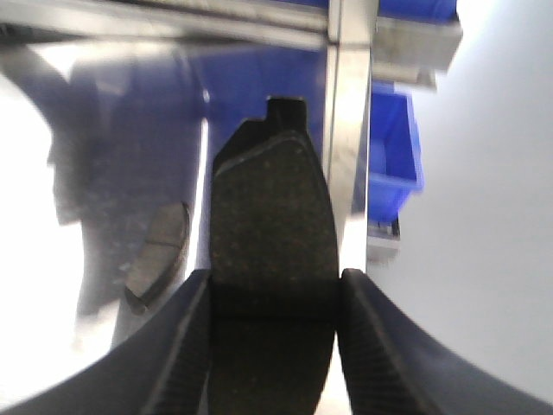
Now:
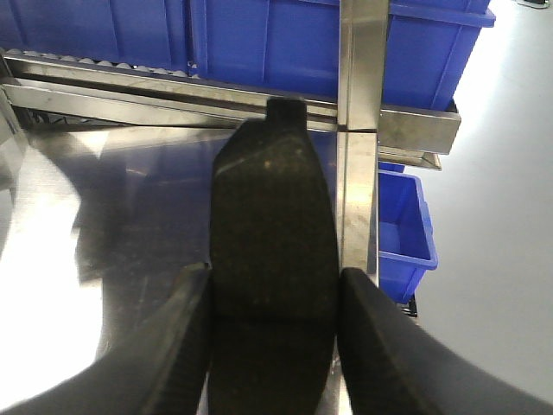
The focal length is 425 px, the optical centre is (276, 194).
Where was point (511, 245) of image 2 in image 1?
[498, 160]
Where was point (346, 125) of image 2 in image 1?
[337, 41]
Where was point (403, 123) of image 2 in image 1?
[400, 38]
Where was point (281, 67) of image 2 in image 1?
out of view
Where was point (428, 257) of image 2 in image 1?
[414, 177]
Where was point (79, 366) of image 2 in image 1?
[56, 313]
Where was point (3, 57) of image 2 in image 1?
out of view
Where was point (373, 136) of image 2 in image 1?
[367, 54]
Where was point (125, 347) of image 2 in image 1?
on the gripper
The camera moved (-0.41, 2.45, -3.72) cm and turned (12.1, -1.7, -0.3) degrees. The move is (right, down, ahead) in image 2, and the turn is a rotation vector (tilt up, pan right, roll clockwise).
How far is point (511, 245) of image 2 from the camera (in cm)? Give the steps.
Match in image 1: (498, 160)
Lens distortion: small
Without the rotation = (498, 160) rotated by (-12.1, 1.7, 0.3) degrees = (516, 252)
Disparity in y = 252 − 245 = 7 px, too small to triangulate
Depth by eye ≈ 158.6 cm
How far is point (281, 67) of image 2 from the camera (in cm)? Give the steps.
Match in image 1: out of view, so can't triangulate
Depth by eye ≈ 73.4 cm
